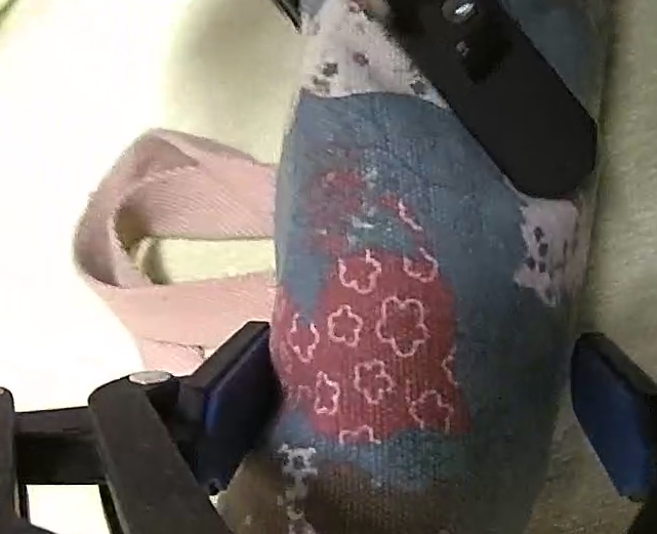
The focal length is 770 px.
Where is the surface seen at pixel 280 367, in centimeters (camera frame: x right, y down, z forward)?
(-0.9, 1.8, 13.4)

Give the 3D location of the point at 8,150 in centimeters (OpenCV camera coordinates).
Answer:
(-20.4, -6.8, 45.2)

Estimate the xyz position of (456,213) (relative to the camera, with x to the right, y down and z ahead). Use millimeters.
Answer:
(21, -9, 126)

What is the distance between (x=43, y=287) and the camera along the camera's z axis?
1.150 feet

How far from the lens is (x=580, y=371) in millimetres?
133

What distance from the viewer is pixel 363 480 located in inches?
4.90

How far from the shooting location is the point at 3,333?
14.68 inches

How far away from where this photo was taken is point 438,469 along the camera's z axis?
123 mm

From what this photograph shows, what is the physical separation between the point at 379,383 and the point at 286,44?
0.180m

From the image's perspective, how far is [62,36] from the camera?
1.506 ft

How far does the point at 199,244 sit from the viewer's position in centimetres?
26.2

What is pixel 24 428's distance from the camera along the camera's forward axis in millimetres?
98

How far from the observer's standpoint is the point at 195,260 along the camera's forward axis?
0.261 m

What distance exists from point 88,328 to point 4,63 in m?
0.329
